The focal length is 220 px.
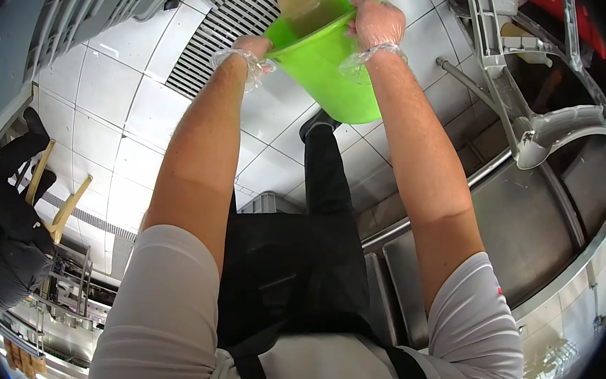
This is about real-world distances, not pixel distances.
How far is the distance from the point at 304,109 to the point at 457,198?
0.687 m

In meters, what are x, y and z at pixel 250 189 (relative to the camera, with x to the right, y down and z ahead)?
(-0.274, 0.001, 1.141)

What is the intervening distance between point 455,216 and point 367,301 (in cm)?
35.1

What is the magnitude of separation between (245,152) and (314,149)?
0.376 meters

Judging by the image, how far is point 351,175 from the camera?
1.224 m

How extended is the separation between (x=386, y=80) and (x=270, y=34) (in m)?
0.361

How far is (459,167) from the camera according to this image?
8.71 inches

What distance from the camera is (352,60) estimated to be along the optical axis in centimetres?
24.1

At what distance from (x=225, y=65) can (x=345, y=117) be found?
1.019 feet

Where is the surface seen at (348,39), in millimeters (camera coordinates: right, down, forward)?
(72, -225, 276)

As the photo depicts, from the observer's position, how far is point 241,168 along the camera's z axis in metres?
1.026

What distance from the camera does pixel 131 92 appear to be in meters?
0.590

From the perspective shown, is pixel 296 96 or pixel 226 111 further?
pixel 296 96

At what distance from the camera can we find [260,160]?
1.003 meters

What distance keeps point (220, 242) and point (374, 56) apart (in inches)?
11.16

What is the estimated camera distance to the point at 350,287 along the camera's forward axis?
1.496 feet

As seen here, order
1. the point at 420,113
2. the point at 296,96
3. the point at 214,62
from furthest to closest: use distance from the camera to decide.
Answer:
1. the point at 296,96
2. the point at 214,62
3. the point at 420,113

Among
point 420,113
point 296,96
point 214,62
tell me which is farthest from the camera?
point 296,96

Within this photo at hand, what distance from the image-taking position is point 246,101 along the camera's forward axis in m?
0.785

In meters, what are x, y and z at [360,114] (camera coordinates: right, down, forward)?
(0.128, -0.166, 0.463)

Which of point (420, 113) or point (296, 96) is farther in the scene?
point (296, 96)

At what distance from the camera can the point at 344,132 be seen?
3.062 feet

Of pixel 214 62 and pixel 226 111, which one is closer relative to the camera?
pixel 226 111
